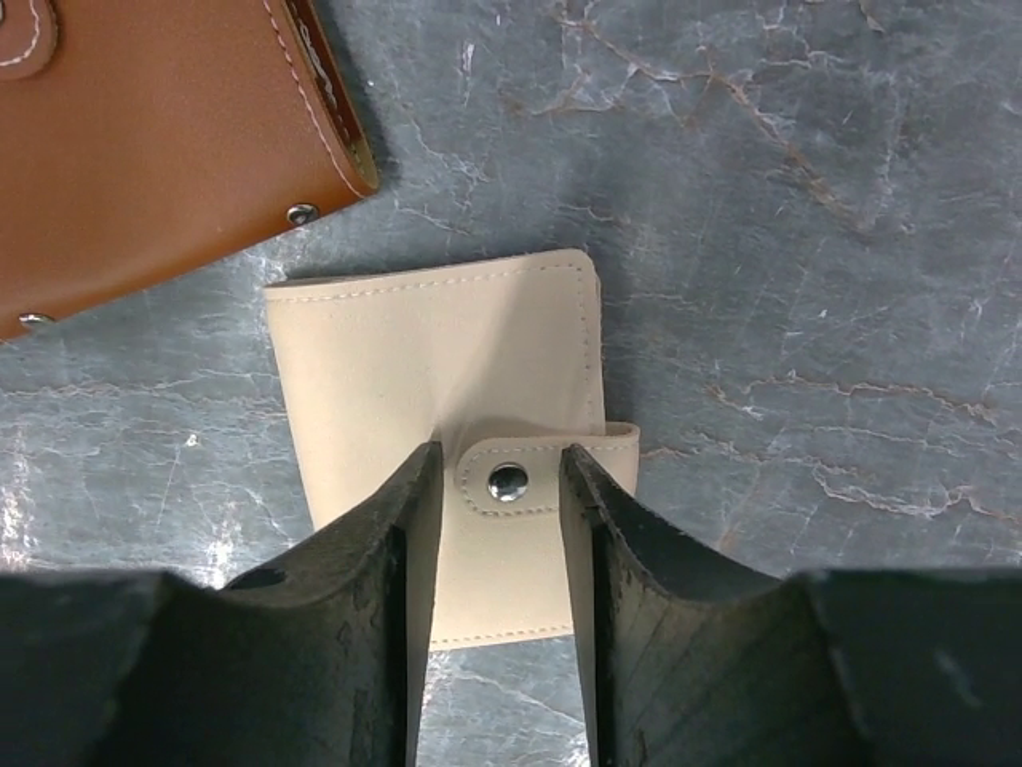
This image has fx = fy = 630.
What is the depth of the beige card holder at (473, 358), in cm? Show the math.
Actual size ≈ 8.5 cm
Edge pixels: (303, 474), (637, 431)
Apparent size = √((637 − 303)² + (474 − 431)²) = 337 px
Distance from the camera = focal length × actual size ÷ apparent size = 630 × 8.5 ÷ 337 = 15.9 cm
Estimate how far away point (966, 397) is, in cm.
15.7
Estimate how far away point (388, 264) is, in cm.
14.9
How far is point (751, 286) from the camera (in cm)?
14.9
